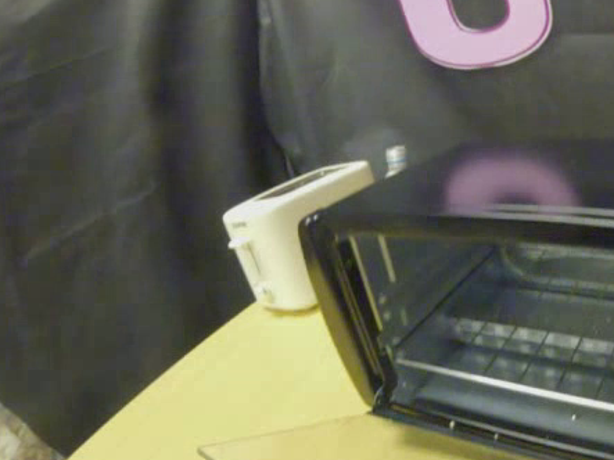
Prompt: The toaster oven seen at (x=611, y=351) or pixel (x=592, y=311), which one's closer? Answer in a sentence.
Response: Comparing how far pixel (x=592, y=311) and the toaster oven seen at (x=611, y=351) are from the camera, the nearer is the toaster oven seen at (x=611, y=351).

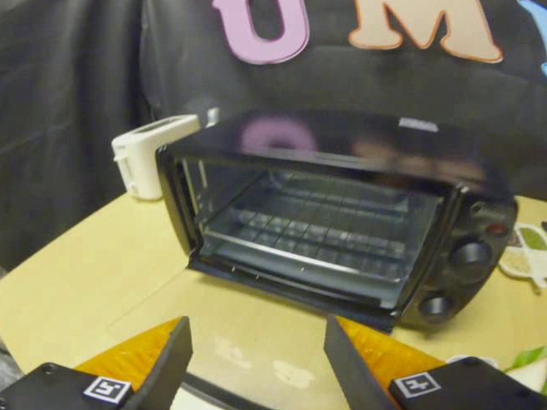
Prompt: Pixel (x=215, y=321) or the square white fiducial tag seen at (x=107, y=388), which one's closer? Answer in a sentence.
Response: Comparing how far the square white fiducial tag seen at (x=107, y=388) and pixel (x=215, y=321) are from the camera, the nearer is the square white fiducial tag seen at (x=107, y=388).

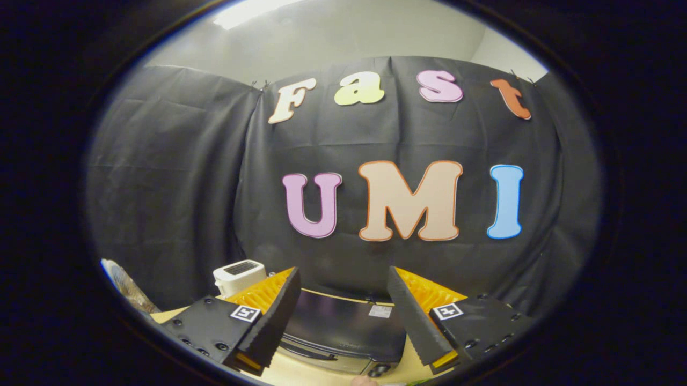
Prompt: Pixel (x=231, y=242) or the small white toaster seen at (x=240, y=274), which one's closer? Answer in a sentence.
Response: Comparing how far the small white toaster seen at (x=240, y=274) and pixel (x=231, y=242) are from the camera, the nearer is the small white toaster seen at (x=240, y=274).

